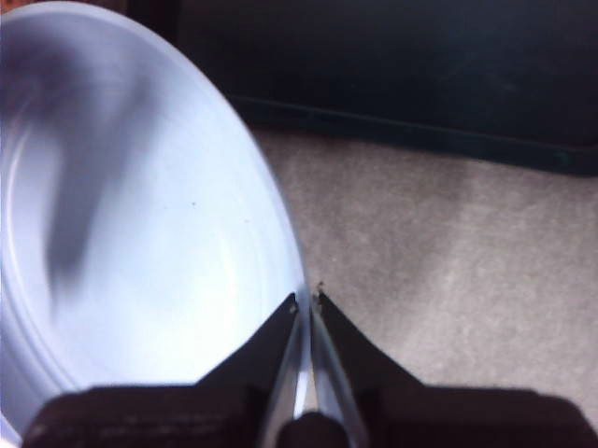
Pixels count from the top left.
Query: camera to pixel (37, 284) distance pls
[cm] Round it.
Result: about 19 cm
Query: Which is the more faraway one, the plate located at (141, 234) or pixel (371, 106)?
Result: pixel (371, 106)
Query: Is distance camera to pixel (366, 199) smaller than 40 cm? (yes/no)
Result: yes
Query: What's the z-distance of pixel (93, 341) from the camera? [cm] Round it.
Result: about 18 cm
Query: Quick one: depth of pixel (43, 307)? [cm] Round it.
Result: about 19 cm
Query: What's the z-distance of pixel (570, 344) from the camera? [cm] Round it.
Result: about 17 cm
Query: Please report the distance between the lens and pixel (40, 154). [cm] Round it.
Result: about 17 cm
